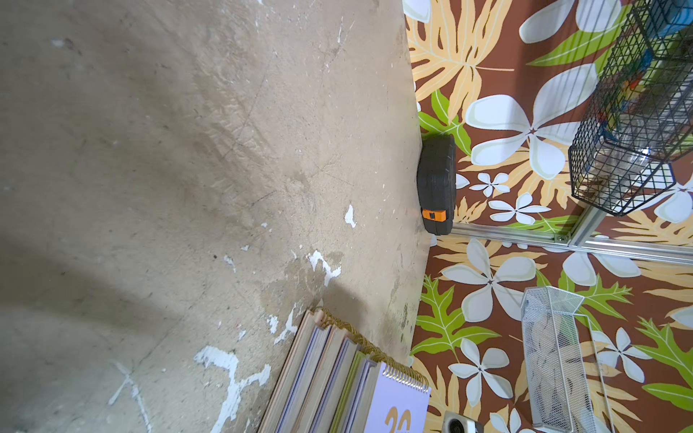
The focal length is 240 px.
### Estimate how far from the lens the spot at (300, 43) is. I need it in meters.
0.16 m

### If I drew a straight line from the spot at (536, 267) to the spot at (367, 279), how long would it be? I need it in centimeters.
66 cm

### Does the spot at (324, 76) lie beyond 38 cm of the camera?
No

